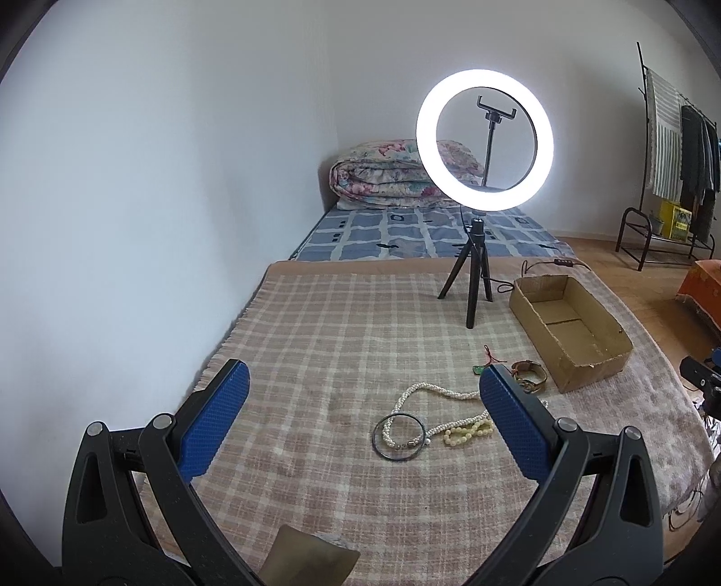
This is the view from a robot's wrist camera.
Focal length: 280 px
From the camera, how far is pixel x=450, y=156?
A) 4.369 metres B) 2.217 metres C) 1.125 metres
C) 1.125 metres

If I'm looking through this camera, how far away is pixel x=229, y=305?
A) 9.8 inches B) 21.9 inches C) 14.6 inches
B) 21.9 inches

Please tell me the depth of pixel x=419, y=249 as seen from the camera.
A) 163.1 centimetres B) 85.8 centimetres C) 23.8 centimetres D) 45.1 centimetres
B) 85.8 centimetres

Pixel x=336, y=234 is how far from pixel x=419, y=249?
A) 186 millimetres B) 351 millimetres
B) 351 millimetres

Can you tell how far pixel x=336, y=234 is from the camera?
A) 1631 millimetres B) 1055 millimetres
B) 1055 millimetres

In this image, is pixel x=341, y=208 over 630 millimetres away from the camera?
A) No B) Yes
B) Yes

